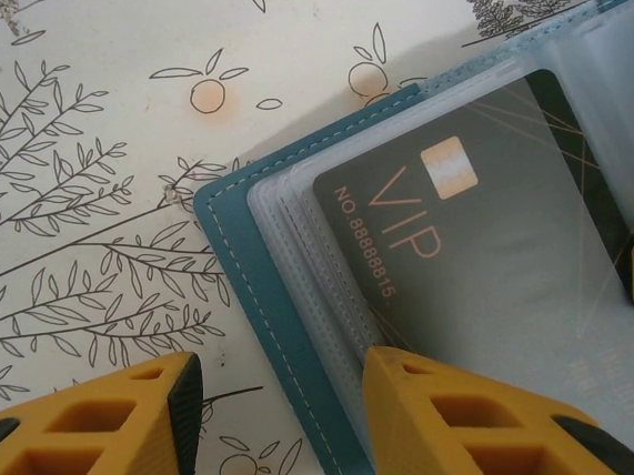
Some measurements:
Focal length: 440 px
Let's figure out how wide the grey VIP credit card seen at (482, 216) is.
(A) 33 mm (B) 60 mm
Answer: B
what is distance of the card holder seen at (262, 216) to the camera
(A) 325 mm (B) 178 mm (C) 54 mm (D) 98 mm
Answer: D
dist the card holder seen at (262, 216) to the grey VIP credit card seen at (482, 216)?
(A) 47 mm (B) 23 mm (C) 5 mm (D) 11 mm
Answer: A
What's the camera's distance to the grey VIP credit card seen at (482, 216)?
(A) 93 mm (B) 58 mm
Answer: A
